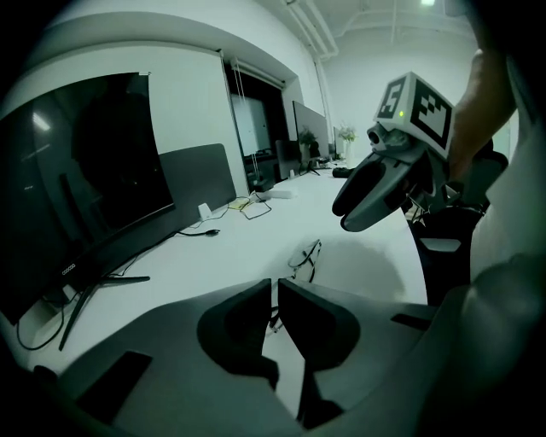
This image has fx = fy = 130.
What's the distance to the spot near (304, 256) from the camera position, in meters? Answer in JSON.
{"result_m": 0.227}
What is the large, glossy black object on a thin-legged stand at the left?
A computer monitor.
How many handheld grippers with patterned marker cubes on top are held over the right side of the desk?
There is one.
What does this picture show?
A wide-angle view from a gripper over a long white desk with monitors and cables, with another gripper carrying a black-and-white marker cube held at the right.
